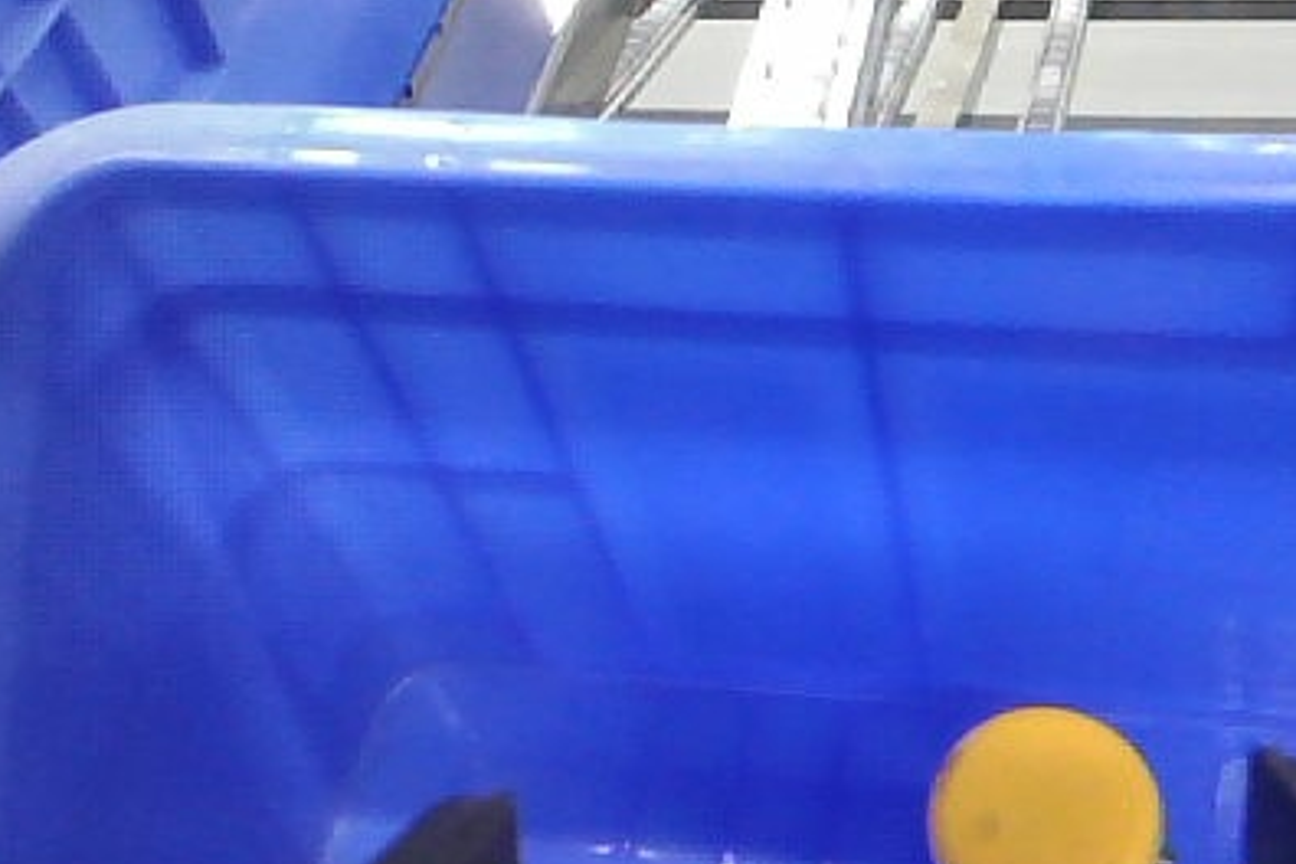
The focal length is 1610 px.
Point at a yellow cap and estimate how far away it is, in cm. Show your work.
Pixel: (1042, 803)
Edges: (931, 823), (1163, 823)
Size in pixels = 1163 - 931 = 232 px
True size: about 3.8 cm
Depth = focal length * true size / size in pixels = 1610 * 3.8 / 232 = 26.4 cm
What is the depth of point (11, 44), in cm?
34.0
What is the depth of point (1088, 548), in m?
0.306
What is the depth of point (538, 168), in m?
0.254
